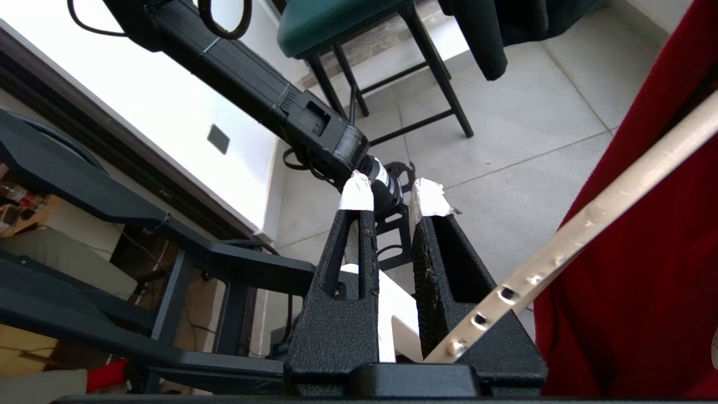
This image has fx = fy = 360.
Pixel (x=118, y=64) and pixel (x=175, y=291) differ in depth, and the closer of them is pixel (x=175, y=291).
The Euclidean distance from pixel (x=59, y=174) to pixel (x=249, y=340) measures 1145 millimetres.
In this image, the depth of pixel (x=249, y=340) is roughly 1204 millimetres.
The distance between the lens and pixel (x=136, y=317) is 1190 millimetres.
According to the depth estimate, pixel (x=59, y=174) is 183 millimetres from the camera.
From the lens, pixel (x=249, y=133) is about 1575 millimetres away.
